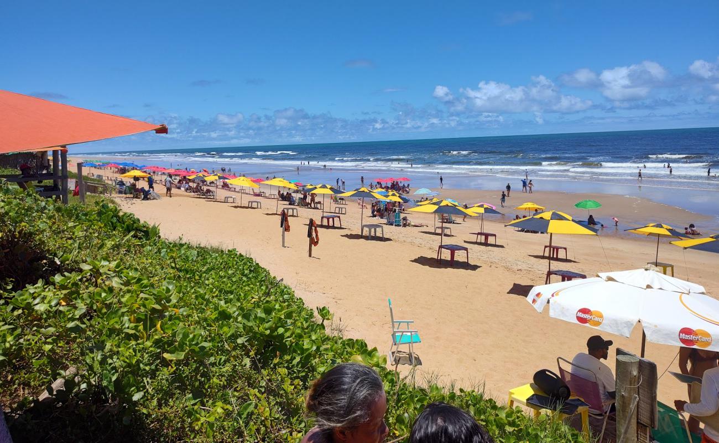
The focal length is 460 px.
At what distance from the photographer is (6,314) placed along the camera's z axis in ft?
8.87

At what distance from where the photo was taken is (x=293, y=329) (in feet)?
10.4

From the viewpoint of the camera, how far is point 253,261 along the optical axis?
250 inches

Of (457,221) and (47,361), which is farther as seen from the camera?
(457,221)

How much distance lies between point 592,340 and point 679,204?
90.7ft

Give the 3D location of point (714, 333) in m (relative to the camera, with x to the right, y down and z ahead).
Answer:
(3.26, 1.02, 4.26)

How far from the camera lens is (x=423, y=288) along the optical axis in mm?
11703

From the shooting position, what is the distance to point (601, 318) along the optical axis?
4824 mm

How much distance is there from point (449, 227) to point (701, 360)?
17.2 meters

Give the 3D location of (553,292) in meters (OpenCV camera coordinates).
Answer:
(2.33, 0.85, 5.57)

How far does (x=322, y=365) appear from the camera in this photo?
115 inches

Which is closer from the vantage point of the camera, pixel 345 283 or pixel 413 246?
pixel 345 283

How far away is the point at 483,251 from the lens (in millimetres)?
17406

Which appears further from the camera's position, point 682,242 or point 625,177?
point 625,177

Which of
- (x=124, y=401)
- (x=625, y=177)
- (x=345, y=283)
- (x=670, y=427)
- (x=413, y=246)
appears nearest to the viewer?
(x=124, y=401)

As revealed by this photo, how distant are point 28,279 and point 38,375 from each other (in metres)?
1.37

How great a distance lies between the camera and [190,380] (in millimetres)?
2725

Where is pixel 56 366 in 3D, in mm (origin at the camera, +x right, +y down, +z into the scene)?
(-1741, 832, 2666)

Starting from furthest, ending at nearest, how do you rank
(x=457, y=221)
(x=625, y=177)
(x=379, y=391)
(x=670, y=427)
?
(x=625, y=177) > (x=457, y=221) > (x=670, y=427) > (x=379, y=391)

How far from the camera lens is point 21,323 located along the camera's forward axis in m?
2.71

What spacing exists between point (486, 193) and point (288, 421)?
1370 inches

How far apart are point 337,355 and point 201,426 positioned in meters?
1.00

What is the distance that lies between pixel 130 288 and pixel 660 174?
51.2 metres
